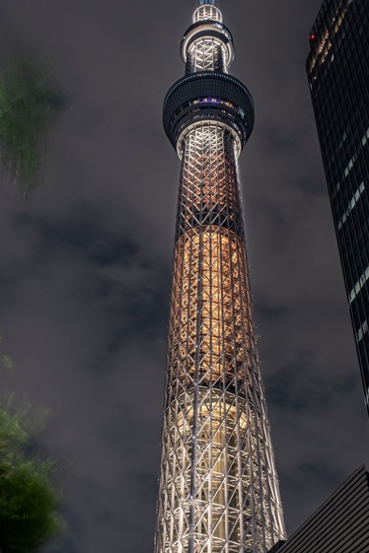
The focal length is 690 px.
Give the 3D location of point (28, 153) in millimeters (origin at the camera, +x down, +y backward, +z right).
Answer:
(-1380, -7971, -1759)

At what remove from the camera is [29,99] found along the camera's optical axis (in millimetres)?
8011

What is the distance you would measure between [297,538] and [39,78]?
7240cm

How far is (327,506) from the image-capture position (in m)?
66.9

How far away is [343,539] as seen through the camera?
61871 mm

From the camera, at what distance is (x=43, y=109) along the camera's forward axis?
819cm

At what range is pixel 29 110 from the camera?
800 centimetres

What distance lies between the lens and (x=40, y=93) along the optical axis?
8.14m

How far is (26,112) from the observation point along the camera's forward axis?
7959mm

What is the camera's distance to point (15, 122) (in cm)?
782

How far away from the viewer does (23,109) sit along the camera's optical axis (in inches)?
313

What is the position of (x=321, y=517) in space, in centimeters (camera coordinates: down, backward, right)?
(2402, -6749, 1363)

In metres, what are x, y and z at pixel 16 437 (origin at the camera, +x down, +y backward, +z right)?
(2.60, -11.14, -2.71)
